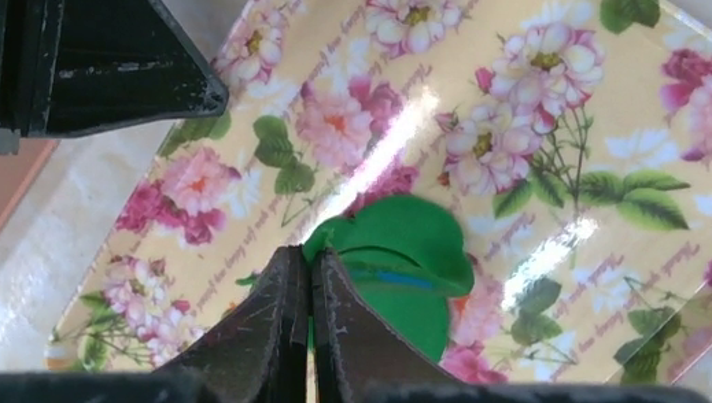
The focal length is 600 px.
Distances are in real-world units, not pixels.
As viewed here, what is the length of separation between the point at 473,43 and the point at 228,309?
0.523 ft

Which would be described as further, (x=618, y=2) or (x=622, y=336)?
(x=622, y=336)

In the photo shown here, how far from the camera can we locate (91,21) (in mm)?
183

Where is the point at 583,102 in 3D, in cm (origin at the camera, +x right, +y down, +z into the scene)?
(8.5, -3.7, 22.4)

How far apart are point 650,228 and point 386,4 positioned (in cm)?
13.3

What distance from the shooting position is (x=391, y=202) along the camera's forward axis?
0.244 meters

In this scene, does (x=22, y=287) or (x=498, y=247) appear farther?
(x=22, y=287)

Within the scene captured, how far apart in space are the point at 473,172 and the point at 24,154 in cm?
20.7

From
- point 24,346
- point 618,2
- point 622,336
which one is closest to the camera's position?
point 618,2

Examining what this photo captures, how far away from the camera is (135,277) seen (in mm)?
285

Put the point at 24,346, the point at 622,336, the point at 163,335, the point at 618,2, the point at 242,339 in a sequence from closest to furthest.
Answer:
the point at 242,339
the point at 618,2
the point at 622,336
the point at 163,335
the point at 24,346

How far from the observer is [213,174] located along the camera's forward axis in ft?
0.868

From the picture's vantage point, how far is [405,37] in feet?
0.771

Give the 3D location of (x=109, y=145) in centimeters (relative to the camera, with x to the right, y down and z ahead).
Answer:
(-11.9, -2.7, 27.8)

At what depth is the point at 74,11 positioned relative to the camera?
0.581 ft

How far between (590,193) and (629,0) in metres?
0.072

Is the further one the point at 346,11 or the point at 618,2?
the point at 346,11

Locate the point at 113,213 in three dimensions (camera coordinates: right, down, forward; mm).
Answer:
(-119, 6, 285)

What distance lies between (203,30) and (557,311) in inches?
7.45

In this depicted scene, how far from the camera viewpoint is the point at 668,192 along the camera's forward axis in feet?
0.736

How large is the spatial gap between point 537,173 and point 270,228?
0.114 m

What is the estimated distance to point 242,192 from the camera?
26.2 cm

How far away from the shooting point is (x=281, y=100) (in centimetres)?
25.1
